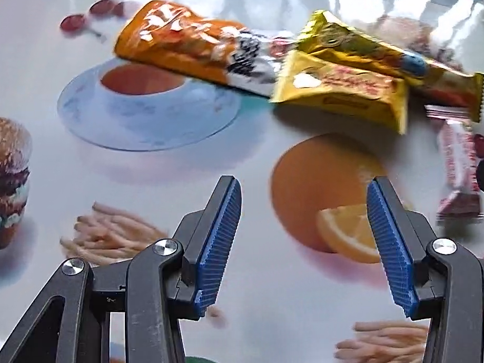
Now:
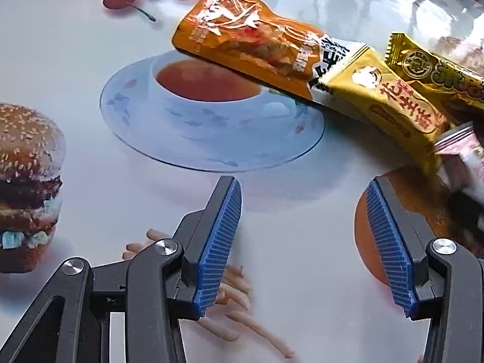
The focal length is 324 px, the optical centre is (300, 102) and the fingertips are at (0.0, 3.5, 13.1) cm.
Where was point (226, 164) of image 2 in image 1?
[154, 144]
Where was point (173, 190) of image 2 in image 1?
[113, 169]
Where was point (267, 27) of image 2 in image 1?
[189, 28]
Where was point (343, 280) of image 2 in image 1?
[271, 244]
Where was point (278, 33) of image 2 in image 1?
[198, 31]
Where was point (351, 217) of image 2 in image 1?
[267, 181]
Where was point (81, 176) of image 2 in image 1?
[43, 165]
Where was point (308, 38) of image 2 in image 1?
[224, 32]
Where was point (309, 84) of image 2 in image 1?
[226, 70]
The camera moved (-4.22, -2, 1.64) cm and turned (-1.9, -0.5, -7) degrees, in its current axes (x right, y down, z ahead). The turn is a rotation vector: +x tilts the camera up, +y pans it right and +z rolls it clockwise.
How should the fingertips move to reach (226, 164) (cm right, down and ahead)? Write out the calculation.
In image 1: (154, 144)
Lens distortion: too large to triangulate
Depth by eye ≈ 13.8 cm
Right of the camera ≈ -3.3 cm
Down from the camera ≈ 2.7 cm
From the fingertips = (right, down, depth) - fingertips = (-3.3, 2.7, 13.8) - (0.0, 3.5, 13.1) = (-3.3, -0.8, 0.7) cm
Is that point where the fingertips would close? maybe
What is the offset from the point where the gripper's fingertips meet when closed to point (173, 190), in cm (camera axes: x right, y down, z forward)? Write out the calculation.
In image 1: (113, 169)
Lens distortion: too large to triangulate
Depth by eye ≈ 12.5 cm
Right of the camera ≈ -5.4 cm
Down from the camera ≈ 3.7 cm
From the fingertips = (right, down, depth) - fingertips = (-5.4, 3.7, 12.5) - (0.0, 3.5, 13.1) = (-5.4, 0.2, -0.6) cm
Is that point where the fingertips would close? no
